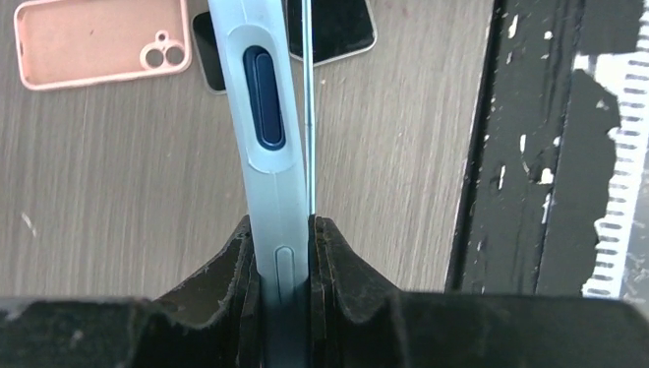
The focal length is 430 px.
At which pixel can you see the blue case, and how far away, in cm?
(263, 81), 7.4 cm

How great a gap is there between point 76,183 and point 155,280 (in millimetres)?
113

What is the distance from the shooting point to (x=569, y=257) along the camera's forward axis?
0.365 meters

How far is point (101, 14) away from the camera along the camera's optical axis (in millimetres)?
349

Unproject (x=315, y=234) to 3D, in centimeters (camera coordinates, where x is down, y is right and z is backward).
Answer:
(1.4, -0.3, -11.8)

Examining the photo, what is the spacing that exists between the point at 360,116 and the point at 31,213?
1.006 ft

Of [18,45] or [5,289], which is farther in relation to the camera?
[5,289]

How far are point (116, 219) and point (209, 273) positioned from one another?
0.321m

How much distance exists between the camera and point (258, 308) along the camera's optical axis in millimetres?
92

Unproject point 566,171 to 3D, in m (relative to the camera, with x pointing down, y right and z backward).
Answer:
(-0.010, 0.198, -0.359)

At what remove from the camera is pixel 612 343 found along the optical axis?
0.034 metres

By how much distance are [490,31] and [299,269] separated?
331mm

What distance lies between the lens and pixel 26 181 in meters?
0.364

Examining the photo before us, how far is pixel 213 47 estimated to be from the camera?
0.348m

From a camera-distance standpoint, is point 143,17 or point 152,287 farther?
point 152,287

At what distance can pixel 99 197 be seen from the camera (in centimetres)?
36.5

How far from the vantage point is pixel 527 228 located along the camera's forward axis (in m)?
0.365
